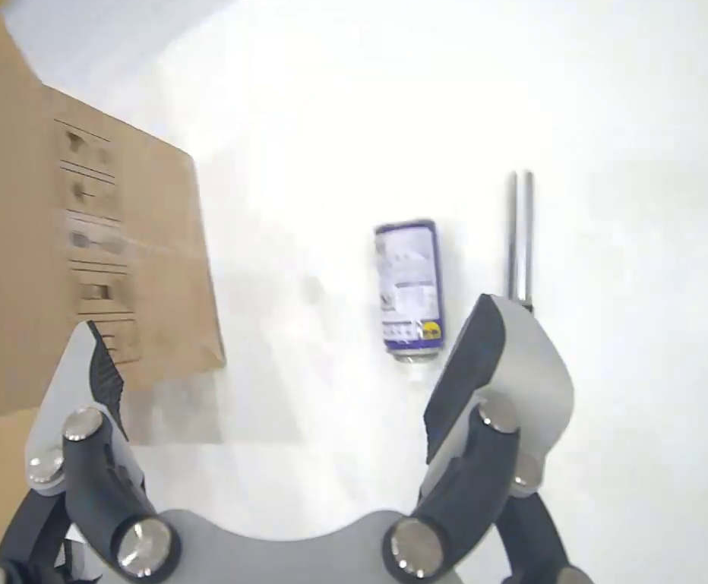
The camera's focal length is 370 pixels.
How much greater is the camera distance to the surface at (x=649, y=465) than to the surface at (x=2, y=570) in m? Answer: 0.200 meters.
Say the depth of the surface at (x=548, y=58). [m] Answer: 0.270 meters.
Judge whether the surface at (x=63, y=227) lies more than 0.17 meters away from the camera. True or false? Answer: True.
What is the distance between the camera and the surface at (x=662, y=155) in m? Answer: 0.251 meters.
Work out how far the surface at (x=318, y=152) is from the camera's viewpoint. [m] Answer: 0.328 meters.
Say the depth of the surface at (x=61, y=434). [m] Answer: 0.071 meters.
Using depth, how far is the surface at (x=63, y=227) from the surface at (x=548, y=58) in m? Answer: 0.364 meters.
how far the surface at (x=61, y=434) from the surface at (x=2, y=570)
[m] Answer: 0.025 meters.
